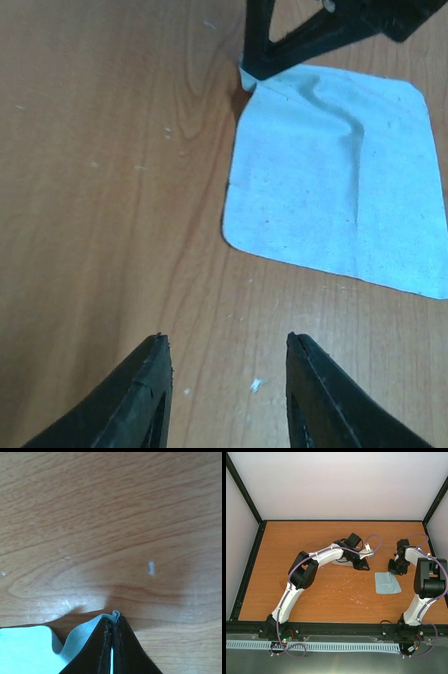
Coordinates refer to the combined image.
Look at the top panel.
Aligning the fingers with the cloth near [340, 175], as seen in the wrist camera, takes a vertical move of 1.1 centimetres up.
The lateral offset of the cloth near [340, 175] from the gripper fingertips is 6.1 centimetres to the right.
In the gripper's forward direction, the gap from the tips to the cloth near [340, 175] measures 12.2 centimetres.
